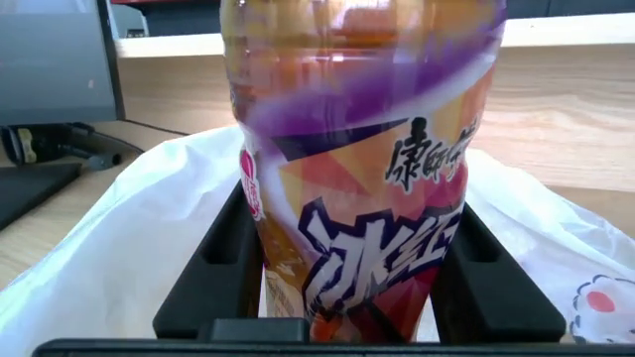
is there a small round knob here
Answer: Nope.
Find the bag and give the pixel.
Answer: [109, 247]
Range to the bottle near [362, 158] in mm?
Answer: About 61 millimetres from the camera.
